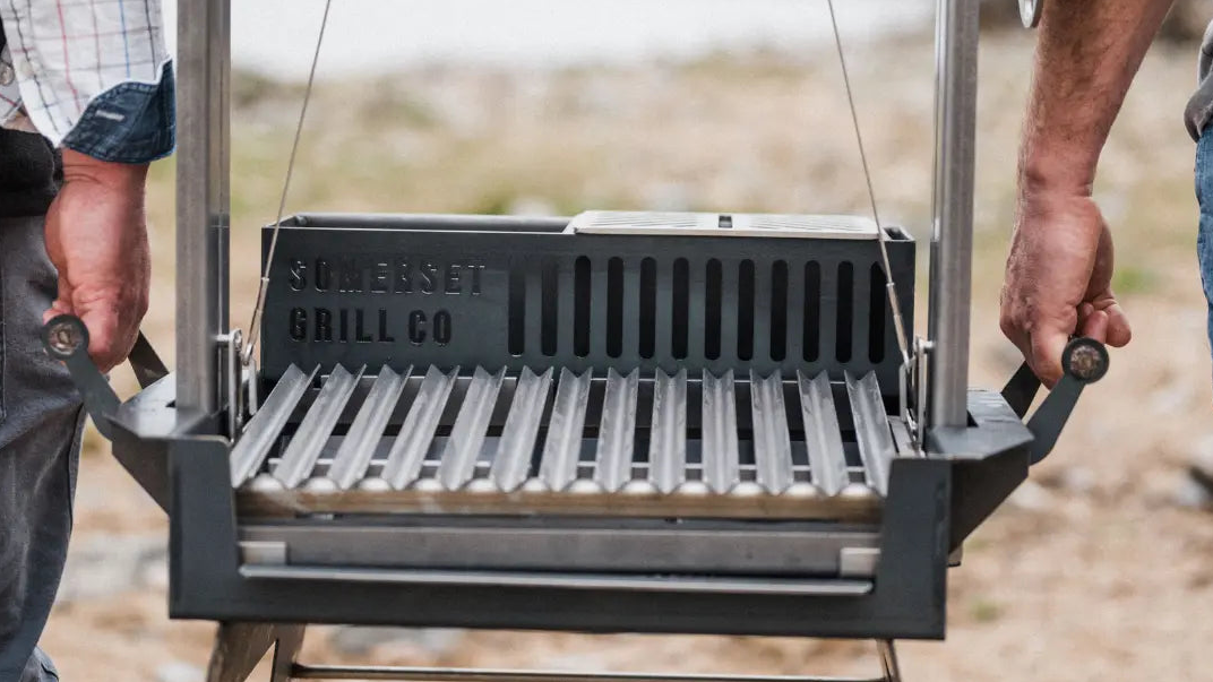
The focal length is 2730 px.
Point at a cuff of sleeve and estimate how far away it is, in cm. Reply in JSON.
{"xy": [129, 122], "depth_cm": 169.6}
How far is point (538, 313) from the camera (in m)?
1.75
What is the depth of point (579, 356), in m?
1.75
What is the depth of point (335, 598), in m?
1.50
